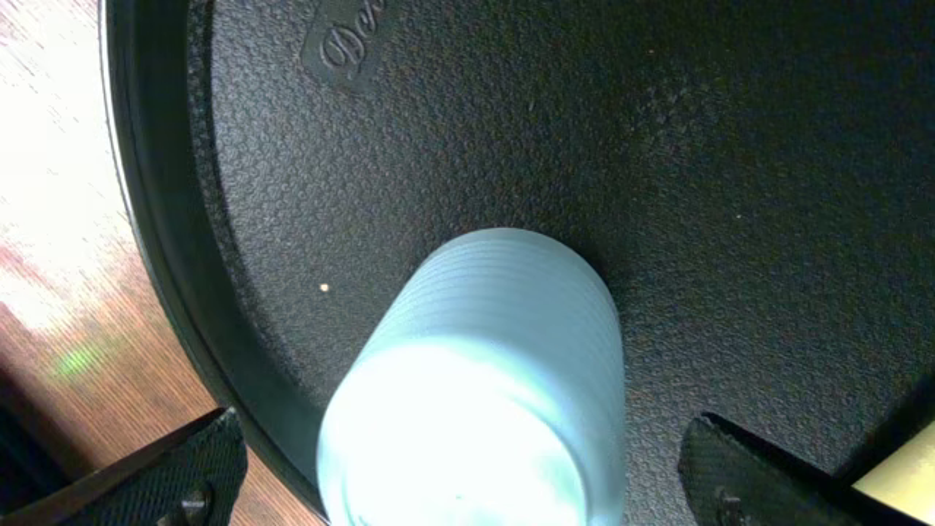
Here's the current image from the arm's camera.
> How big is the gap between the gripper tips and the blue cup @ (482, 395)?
About 2.2 centimetres.
